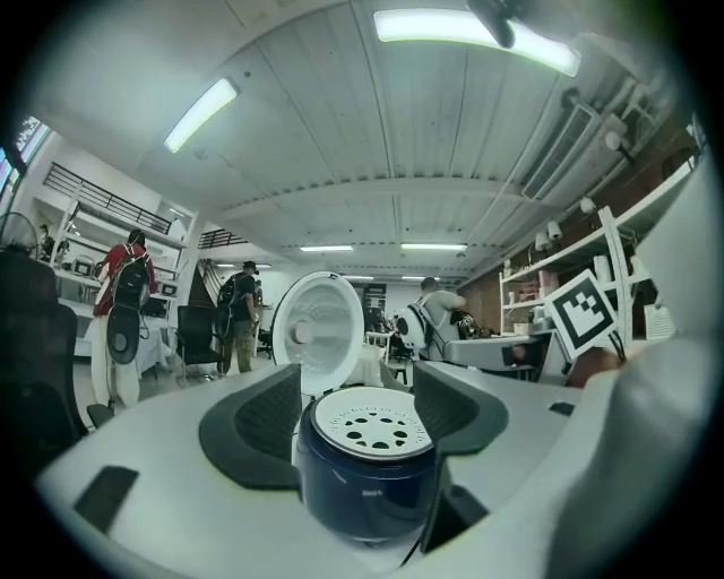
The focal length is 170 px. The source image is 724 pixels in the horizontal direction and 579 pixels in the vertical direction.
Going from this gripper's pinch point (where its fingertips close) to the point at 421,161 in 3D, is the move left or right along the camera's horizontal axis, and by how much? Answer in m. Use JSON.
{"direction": "right", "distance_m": 0.705}

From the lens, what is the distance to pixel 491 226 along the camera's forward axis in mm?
2653

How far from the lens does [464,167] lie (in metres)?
1.603

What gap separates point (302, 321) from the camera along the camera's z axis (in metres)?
0.322

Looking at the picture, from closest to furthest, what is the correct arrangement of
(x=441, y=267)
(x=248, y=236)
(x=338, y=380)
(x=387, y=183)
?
1. (x=338, y=380)
2. (x=387, y=183)
3. (x=248, y=236)
4. (x=441, y=267)

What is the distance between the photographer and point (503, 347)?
13.2 cm

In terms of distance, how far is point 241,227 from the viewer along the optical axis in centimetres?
337.8

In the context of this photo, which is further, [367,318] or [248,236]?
[367,318]

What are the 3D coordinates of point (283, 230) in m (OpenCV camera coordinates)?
(-1.761, -1.237, 3.658)

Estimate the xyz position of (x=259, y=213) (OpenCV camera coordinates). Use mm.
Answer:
(-1962, -1385, 2934)

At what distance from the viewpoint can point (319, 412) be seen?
0.255m

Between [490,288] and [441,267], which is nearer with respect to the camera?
[490,288]

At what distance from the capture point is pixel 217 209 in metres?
2.728

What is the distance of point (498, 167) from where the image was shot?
1.443 meters

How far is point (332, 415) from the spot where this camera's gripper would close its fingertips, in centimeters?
27.3

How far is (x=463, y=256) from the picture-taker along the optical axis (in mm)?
3283

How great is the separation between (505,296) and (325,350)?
10.376 feet

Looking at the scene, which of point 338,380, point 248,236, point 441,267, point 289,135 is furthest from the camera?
point 441,267

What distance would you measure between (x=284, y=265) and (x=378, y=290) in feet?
10.245

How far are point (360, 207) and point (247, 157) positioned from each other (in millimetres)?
1822

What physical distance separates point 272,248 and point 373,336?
3.631 m

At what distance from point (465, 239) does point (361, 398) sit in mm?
3938

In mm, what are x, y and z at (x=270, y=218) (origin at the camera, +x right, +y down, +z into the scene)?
(-1822, -1334, 3156)

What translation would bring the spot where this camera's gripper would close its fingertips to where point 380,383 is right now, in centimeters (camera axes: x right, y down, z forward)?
(18.4, 86.7, 131.1)

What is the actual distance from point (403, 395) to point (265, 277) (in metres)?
5.803

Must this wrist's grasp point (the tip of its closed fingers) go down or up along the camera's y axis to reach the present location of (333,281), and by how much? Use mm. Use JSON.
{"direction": "up", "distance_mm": 59}

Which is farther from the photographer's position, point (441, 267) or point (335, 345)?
point (441, 267)
